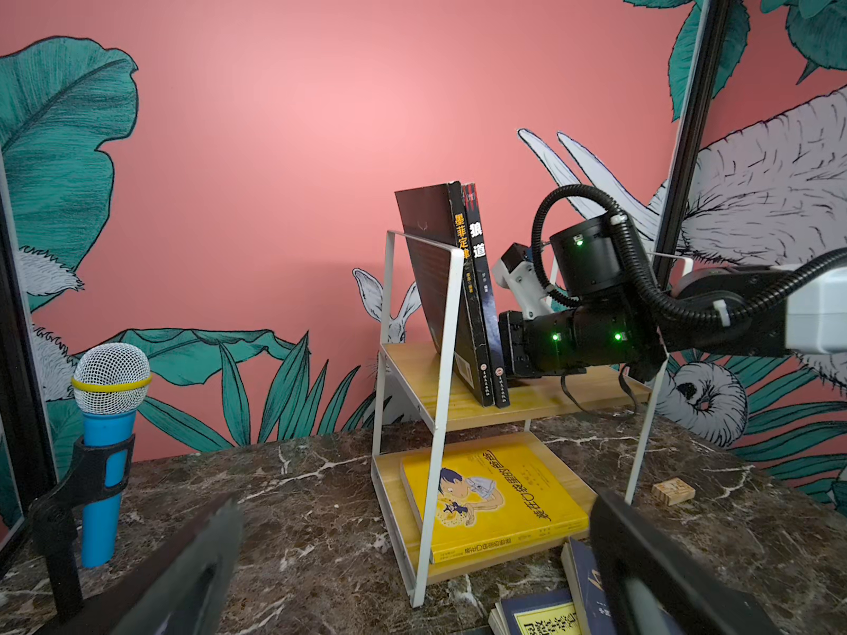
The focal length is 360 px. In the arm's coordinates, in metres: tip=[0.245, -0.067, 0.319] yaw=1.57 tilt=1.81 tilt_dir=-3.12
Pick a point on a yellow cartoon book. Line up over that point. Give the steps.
Yellow cartoon book: at (505, 504)
Where the gripper would land: below the image
Offset right in the image ~ 0.142 m
Offset up in the image ~ 0.311 m
Image right, in the arm's axes = (cos(yaw), sin(yaw)) = (cos(1.57), sin(1.57)) = (0.001, 1.000)
Image up, in the arm's axes = (-sin(yaw), cos(yaw)) = (-1.000, 0.001)
Move = offset right * image right + offset up * image up = 0.142 * (0.001, 1.000) + 0.311 * (-1.000, 0.001) = (-0.311, 0.142) m
Goal = tip + move = (0.245, -0.067) + (-0.311, 0.142) = (-0.066, 0.075) m
Length of the move = sqrt((-0.311)**2 + 0.142**2) = 0.342 m
Already lined up (within 0.02 m)? 0.342 >= 0.02, so no
